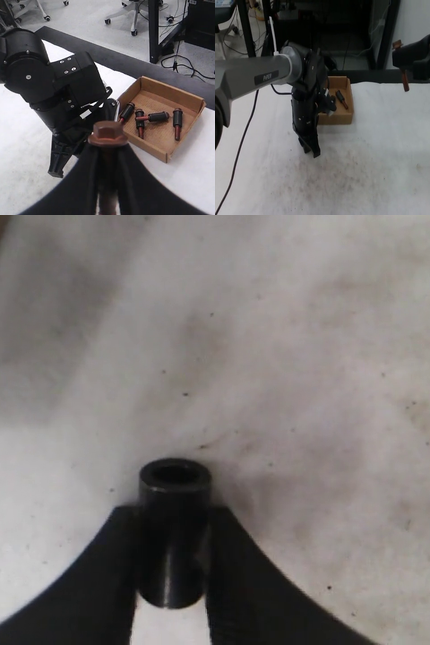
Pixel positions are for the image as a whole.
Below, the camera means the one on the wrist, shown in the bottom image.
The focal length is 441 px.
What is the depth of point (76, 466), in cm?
11.6
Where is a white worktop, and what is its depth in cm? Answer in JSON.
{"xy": [307, 349], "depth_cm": 10.3}
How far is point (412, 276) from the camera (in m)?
0.10
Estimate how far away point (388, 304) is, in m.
0.10
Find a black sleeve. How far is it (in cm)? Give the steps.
Location: (174, 530)
Opposite edges: (174, 608), (175, 458)
Apparent size = sqrt((175 - 174)**2 + (608 - 458)**2) = 150 px
Physical size ~ 3.7 cm
Depth = focal length * physical size / apparent size = 441 * 3.7 / 150 = 10.9 cm
